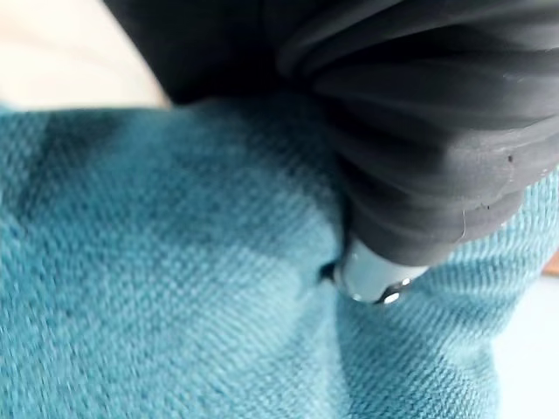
Prompt: Depth to pixel [182, 20], please.
Response: 10.1 cm.

Prompt: How far back from the lens is pixel [96, 70]?
Response: 17.3 cm.

Prompt: Between pixel [96, 70] and pixel [366, 162], how far is it?
Response: 19.5 cm.

Prompt: Please tell me the depth of pixel [500, 290] as seen from the camera.
Response: 8.7 cm.

Prompt: I'd like the distance from the camera to pixel [366, 162].
Response: 6.3 cm.

Prompt: Depth to pixel [358, 38], please.
Response: 5.3 cm.

Prompt: Looking at this photo, what's the depth of pixel [447, 223]?
Response: 6.4 cm.

Prompt: Pixel [182, 20] is how far from pixel [500, 290]?
Response: 14.4 cm.

